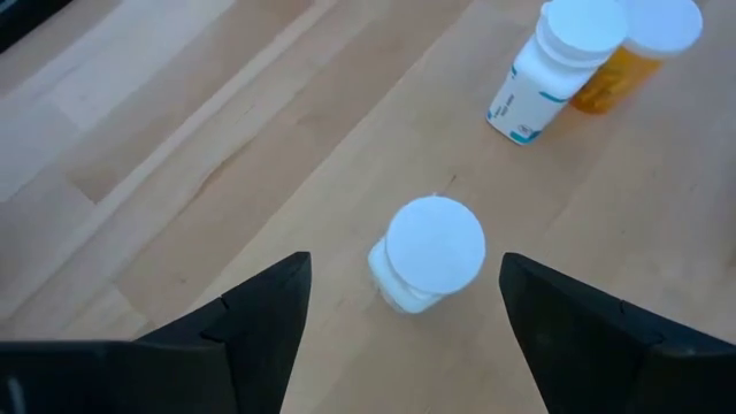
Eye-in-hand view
If a robot asked for the item further left, in the camera's view, chose wrongly, which did it take, the white cap at pixel (435,239) or the white bottle at pixel (579,35)? Answer: the white bottle
Interpolating halfway from the white cap at pixel (435,239) toward the white bottle at pixel (579,35), is the new point to the left or right of where you started? Answer: right
If the items were listed from top to bottom as they appear in the image, would the white cap at pixel (435,239) come before the white bottle at pixel (579,35)? Answer: no
